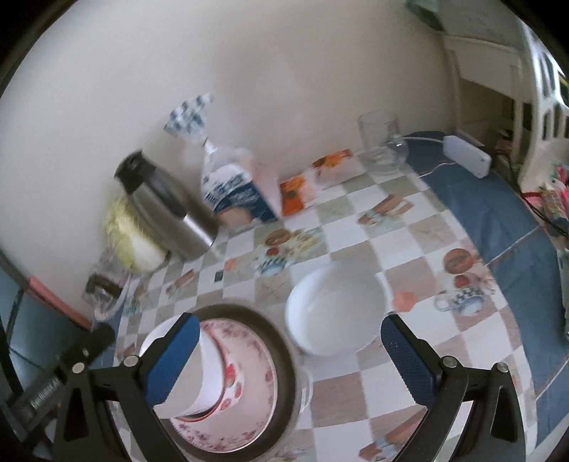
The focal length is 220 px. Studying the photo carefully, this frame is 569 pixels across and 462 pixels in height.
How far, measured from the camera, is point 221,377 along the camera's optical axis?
175 mm

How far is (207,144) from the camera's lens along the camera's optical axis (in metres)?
0.371

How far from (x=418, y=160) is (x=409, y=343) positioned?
1.483ft

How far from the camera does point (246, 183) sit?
1.184ft

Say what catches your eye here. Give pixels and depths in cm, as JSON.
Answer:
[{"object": "plain white round bowl", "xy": [333, 313], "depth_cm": 25.9}]

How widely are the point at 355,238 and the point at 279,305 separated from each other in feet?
0.520

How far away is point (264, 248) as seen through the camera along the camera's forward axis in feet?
1.326

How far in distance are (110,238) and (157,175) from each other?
0.779 ft

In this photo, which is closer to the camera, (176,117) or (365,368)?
(365,368)

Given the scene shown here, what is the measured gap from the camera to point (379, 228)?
329 millimetres

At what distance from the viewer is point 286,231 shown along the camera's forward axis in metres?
0.410

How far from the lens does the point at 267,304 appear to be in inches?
12.98

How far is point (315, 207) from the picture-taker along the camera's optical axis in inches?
16.50

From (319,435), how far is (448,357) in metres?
0.215

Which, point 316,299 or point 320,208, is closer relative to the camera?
point 316,299

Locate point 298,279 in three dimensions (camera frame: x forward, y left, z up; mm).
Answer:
(334, -16, -44)

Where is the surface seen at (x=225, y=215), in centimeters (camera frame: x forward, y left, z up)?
(42.1, 12.5, 6.9)
